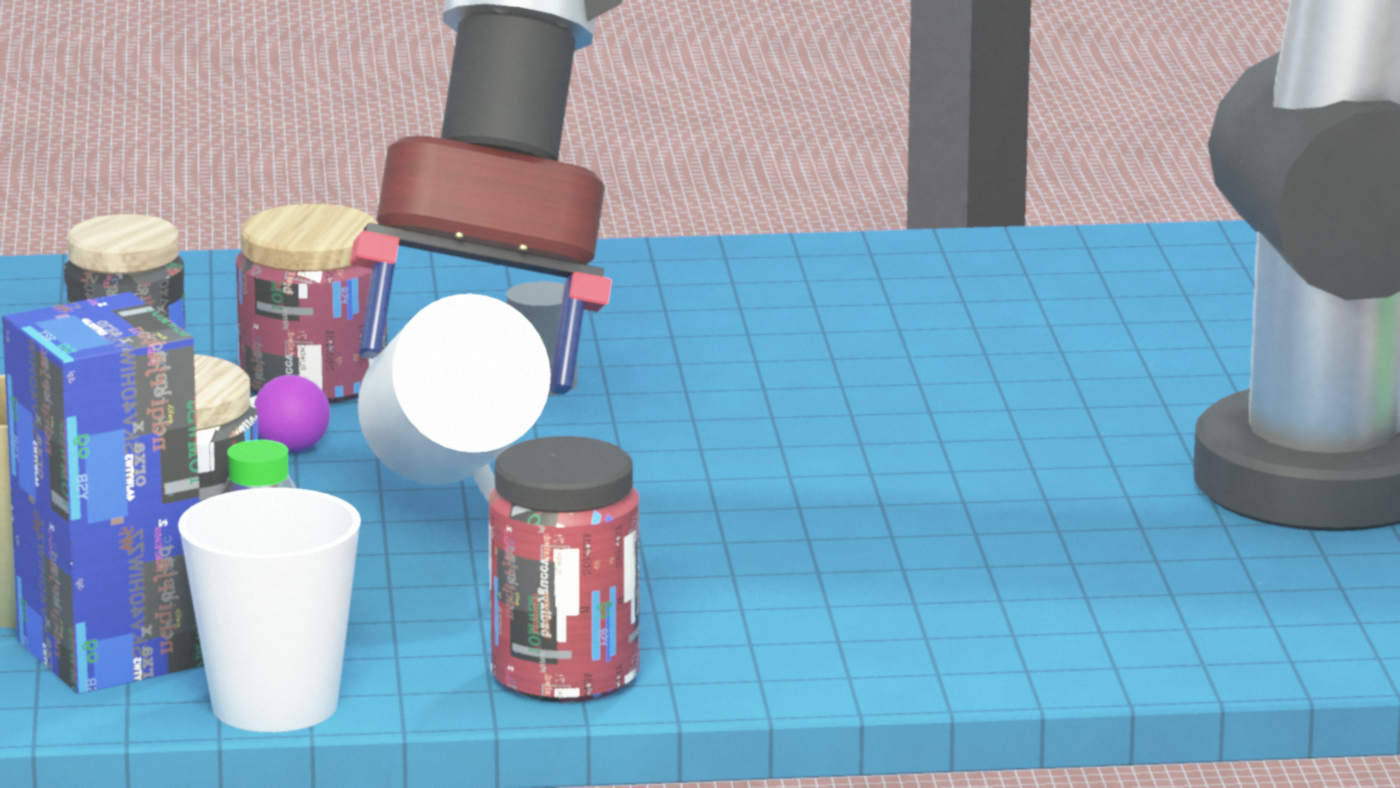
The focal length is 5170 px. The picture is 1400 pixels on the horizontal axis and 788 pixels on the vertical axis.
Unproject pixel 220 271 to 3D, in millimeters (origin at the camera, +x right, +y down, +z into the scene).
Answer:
(-290, -74, 3120)

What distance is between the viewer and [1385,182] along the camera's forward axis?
2684 mm

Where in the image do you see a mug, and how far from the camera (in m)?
(454, 391), 2.612 m

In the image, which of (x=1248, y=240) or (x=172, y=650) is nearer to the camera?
(x=172, y=650)

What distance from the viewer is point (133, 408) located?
2.51 meters

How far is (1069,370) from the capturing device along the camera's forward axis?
2.97m

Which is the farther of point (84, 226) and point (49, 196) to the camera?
point (49, 196)

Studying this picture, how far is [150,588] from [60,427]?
0.10 m

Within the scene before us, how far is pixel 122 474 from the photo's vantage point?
2.52 meters

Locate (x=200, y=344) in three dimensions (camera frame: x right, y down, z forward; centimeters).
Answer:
(-29.0, -2.9, 300.3)

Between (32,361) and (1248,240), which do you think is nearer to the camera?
(32,361)

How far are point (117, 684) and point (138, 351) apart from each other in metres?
0.17

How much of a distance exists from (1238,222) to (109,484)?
0.94 metres

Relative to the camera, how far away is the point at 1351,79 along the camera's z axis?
2.68m

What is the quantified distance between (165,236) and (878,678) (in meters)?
0.53

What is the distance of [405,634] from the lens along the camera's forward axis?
8.574 feet

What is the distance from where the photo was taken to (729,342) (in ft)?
9.87

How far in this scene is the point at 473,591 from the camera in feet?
8.74

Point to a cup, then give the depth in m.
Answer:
(271, 602), 2.469 m
